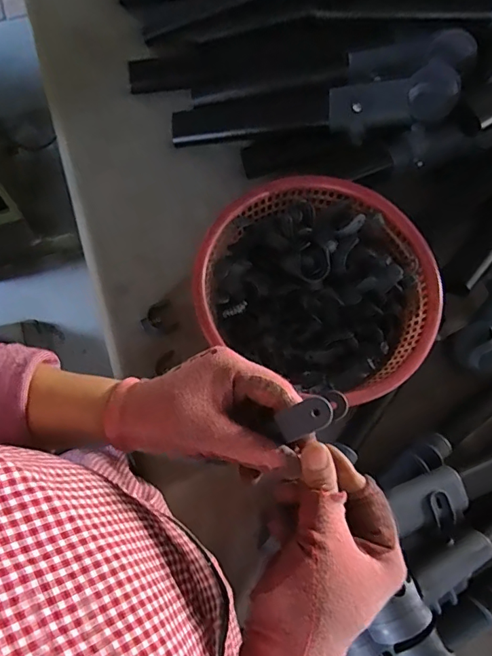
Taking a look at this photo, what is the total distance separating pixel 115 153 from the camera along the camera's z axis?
2.496 feet

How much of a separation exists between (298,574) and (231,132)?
663 millimetres

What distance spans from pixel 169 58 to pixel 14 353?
653 millimetres

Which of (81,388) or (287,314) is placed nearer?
(81,388)

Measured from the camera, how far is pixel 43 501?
204 mm

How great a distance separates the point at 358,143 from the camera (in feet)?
2.32

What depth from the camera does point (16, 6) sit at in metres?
1.96

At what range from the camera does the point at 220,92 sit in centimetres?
76.4

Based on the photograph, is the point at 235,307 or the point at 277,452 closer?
the point at 277,452

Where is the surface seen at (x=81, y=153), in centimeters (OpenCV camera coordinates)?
(-26.0, -26.3, 75.2)

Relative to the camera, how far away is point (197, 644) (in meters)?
0.23

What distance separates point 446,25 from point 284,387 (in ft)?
2.11

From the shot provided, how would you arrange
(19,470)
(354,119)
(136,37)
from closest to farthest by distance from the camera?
(19,470) < (354,119) < (136,37)

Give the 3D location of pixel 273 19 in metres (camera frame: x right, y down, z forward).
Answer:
(0.037, -0.460, 0.797)

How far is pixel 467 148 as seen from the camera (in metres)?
0.69

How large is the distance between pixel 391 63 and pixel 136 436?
0.67 meters

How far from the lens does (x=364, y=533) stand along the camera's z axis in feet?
0.89

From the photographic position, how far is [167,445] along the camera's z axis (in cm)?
28.6

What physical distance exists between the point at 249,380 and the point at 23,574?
0.16 metres

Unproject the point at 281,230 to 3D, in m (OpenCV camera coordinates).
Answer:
(0.043, -0.120, 0.636)

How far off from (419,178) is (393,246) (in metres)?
0.13

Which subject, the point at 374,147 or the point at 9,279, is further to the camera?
the point at 9,279

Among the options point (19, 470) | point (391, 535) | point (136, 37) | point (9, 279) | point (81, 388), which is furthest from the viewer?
point (9, 279)
